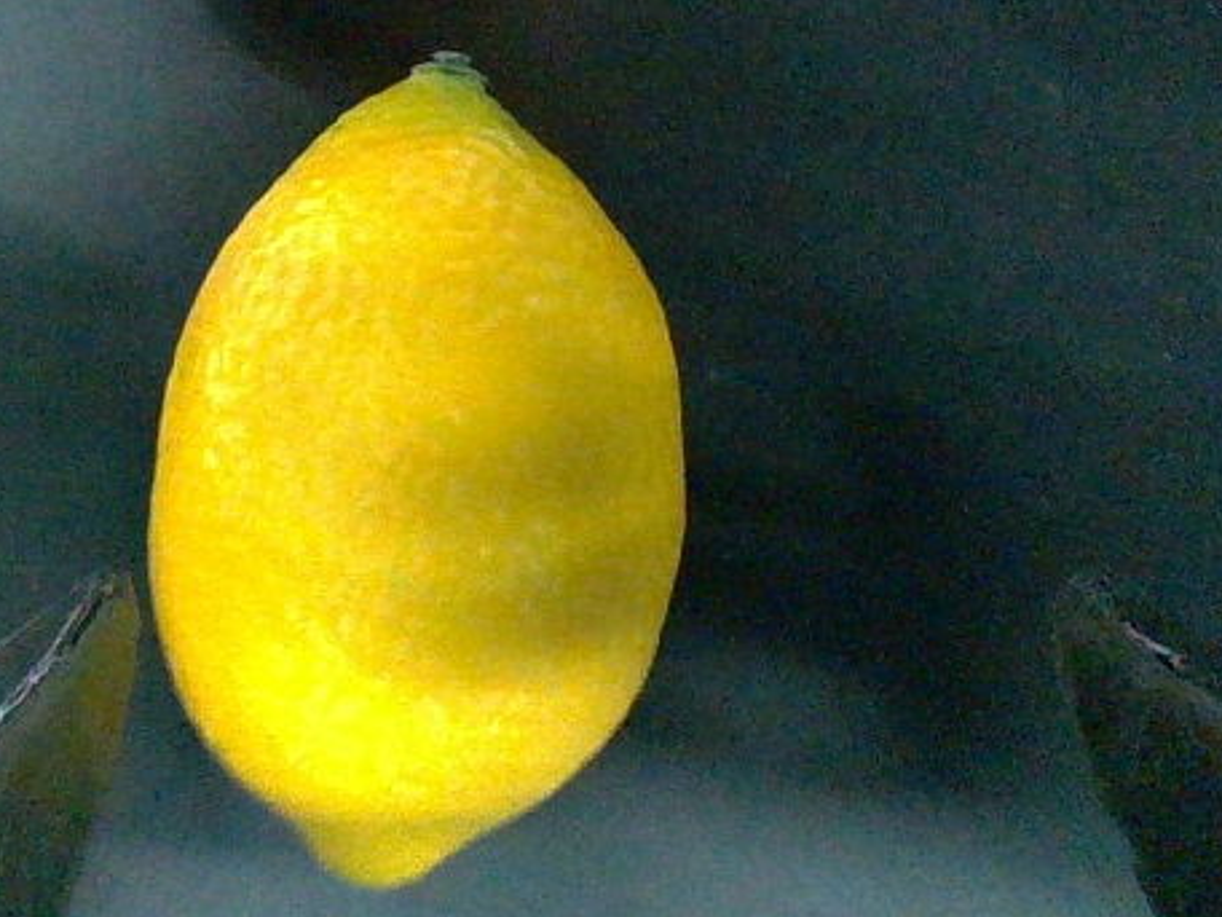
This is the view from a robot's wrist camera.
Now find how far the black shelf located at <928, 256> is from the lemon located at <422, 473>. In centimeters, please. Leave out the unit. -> 11
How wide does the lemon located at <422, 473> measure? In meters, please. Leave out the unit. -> 0.07
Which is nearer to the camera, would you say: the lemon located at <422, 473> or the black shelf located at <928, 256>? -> lemon
